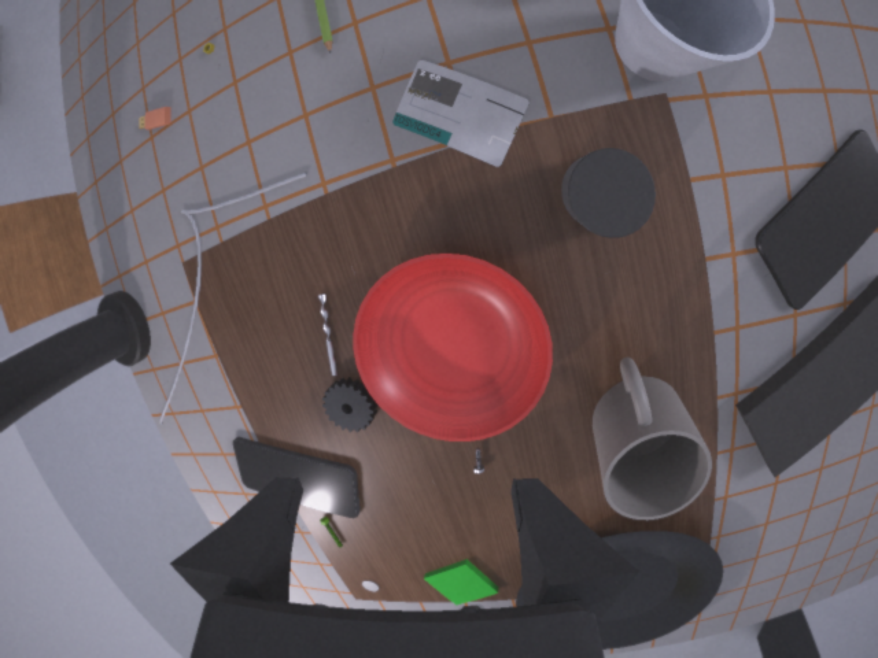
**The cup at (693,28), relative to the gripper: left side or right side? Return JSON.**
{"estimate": "right"}

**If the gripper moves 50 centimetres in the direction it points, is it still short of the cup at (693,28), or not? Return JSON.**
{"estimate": false}

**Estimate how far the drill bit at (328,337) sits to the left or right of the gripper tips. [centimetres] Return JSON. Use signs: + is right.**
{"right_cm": -7.8}

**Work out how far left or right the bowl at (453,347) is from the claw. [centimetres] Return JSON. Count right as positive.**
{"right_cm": 2.6}

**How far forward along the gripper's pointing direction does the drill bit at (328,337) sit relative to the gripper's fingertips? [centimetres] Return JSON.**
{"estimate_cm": 20.9}

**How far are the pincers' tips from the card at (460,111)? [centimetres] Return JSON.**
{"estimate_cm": 24.9}

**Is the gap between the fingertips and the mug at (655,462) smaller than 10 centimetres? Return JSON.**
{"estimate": false}

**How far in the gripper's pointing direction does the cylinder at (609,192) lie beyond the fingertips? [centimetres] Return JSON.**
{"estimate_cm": 14.1}

